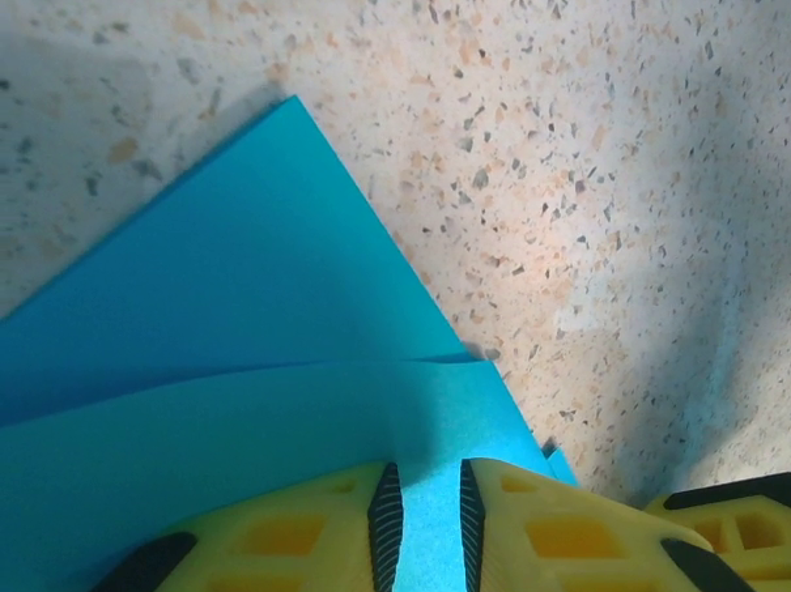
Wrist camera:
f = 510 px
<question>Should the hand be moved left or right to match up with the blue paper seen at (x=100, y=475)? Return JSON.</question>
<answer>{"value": "left"}</answer>
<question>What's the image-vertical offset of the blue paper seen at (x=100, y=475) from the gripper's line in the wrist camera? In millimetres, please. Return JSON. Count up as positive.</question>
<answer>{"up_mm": 26}</answer>
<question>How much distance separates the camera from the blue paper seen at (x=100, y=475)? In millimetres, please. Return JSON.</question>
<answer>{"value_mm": 61}</answer>
